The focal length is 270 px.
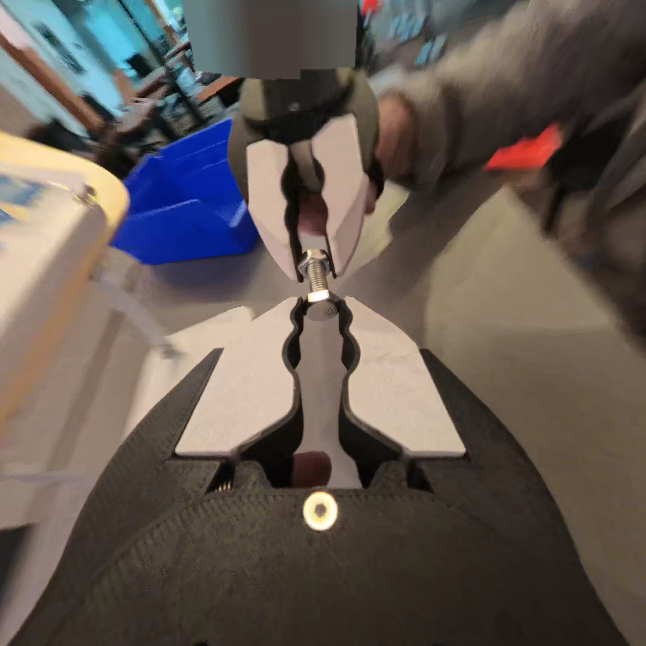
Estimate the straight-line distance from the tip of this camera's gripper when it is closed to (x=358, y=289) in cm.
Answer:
14.9

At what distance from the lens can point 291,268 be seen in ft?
0.487

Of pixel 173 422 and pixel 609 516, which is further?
pixel 609 516

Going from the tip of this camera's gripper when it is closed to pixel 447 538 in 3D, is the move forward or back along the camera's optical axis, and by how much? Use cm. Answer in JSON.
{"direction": "back", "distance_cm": 9.7}

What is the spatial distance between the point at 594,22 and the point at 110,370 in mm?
659

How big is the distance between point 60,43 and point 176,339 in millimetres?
6732

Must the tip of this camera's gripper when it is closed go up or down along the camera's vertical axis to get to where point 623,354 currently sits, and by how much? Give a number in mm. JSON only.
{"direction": "down", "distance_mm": 30}

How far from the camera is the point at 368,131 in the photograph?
149 mm

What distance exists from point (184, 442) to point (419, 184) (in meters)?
0.317

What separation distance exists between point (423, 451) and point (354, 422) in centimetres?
1.7

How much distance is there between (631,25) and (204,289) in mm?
509

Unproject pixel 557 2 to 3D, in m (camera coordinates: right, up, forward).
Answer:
(0.212, 0.290, 0.245)

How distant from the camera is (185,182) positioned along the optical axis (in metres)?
0.557

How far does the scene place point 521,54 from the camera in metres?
0.255

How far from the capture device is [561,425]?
0.165 metres

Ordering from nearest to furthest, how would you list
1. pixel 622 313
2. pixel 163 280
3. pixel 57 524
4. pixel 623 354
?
pixel 623 354 → pixel 622 313 → pixel 57 524 → pixel 163 280

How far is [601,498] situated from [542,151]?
166.8cm

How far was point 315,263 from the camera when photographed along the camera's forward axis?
14.3cm

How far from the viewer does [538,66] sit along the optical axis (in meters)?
0.257

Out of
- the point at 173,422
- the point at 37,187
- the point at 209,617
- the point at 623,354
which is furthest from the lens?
the point at 37,187

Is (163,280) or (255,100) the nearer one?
(255,100)

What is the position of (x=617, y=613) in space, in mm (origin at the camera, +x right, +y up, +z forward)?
(135, -133, 124)

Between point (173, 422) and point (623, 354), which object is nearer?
point (173, 422)

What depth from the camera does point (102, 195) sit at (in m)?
0.230

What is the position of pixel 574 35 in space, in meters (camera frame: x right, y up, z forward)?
(0.225, 0.258, 0.243)

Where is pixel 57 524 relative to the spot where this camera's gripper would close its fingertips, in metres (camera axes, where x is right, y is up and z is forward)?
(-0.291, -0.231, 0.155)

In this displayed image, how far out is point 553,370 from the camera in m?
0.180
